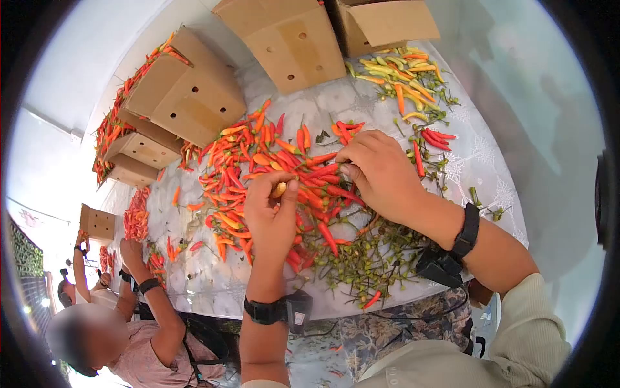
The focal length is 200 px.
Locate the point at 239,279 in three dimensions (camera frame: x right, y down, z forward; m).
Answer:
(-0.129, 0.145, 0.329)

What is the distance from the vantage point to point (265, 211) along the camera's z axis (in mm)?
235

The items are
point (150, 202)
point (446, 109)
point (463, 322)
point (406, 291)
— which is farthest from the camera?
point (150, 202)

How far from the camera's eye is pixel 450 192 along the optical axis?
245mm

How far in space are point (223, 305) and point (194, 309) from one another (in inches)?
4.10

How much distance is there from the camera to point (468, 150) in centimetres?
24.3

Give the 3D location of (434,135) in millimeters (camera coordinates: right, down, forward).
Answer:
(202, -105, 263)

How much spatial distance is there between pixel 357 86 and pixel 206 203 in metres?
0.406

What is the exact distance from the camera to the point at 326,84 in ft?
1.214

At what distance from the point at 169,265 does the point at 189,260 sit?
10.5 centimetres

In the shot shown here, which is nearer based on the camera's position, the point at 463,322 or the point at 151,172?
the point at 463,322

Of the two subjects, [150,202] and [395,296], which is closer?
[395,296]

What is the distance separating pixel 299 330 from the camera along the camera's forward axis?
2.967ft

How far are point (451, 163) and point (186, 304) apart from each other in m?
0.621

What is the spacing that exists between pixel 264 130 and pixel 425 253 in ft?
1.192

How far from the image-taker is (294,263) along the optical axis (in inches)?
11.71

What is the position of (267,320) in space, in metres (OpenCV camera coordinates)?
(-0.060, 0.172, 0.242)

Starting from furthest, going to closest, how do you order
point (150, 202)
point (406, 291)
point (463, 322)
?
1. point (150, 202)
2. point (463, 322)
3. point (406, 291)

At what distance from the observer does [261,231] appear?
239 millimetres

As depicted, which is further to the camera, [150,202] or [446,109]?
[150,202]

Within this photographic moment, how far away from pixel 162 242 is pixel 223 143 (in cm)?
34.3

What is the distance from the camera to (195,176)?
1.467 feet

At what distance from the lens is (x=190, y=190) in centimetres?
43.8
